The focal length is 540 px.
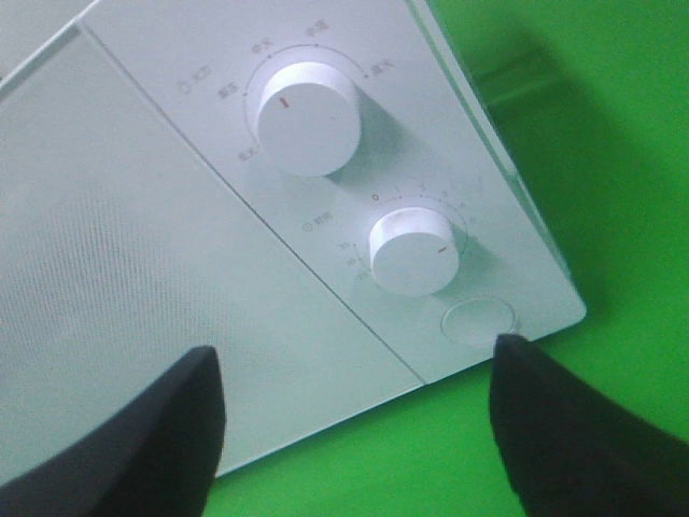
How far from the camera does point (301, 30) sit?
179 millimetres

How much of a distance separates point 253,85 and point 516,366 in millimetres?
131

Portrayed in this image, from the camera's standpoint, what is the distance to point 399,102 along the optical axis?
0.19 meters

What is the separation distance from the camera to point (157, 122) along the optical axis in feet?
0.65

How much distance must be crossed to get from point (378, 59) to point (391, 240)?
68 millimetres

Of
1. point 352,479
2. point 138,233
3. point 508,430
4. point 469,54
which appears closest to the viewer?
point 508,430

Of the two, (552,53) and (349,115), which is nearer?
(349,115)

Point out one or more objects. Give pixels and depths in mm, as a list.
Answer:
- flat round button (479, 319): 258 mm

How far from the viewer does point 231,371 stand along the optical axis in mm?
278

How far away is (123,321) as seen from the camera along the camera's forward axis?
0.839 feet

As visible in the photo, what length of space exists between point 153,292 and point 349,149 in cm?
12.0

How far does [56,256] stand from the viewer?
0.760ft

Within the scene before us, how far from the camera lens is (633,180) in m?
0.31

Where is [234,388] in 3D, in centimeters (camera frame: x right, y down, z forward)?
(-5.9, 7.9, 28.5)

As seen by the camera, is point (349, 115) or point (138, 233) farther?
point (138, 233)

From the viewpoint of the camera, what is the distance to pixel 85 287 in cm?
24.2

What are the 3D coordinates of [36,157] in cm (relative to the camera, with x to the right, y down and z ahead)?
(-11.6, -3.1, 20.4)

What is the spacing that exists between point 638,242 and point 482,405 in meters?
0.12
